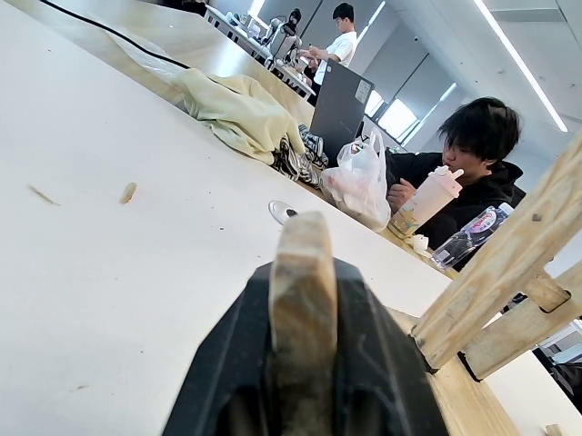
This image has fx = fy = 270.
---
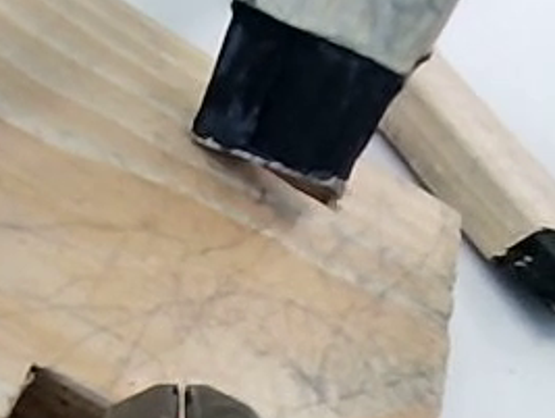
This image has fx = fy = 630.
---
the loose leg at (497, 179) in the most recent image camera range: 23 cm
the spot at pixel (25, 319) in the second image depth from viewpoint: 9 cm
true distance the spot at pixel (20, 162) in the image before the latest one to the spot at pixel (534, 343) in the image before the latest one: 46 cm
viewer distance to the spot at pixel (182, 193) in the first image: 25 cm
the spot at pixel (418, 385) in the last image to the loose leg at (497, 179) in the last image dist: 12 cm
